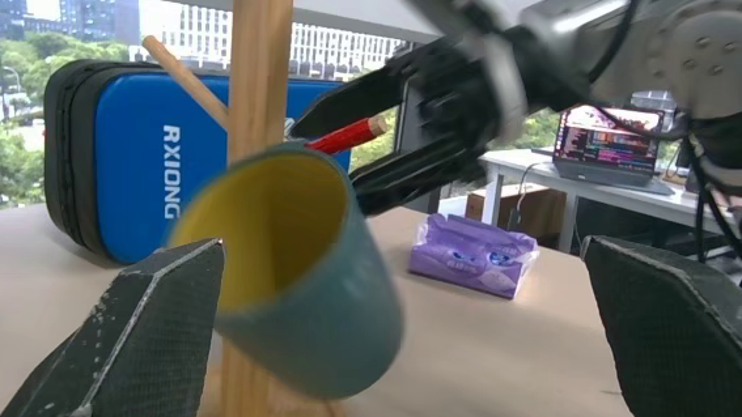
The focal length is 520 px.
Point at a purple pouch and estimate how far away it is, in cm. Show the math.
Pixel: (470, 254)
Edge pixels: (416, 239), (527, 269)
Size in the image = √((527 − 416)² + (269 − 239)²) = 115 px
Physical size ≈ 12.0 cm
Distance = focal length × physical size ÷ size in the image = 520 × 12.0 ÷ 115 = 54.3 cm
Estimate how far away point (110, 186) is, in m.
0.457
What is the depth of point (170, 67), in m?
0.255
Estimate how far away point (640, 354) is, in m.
0.081
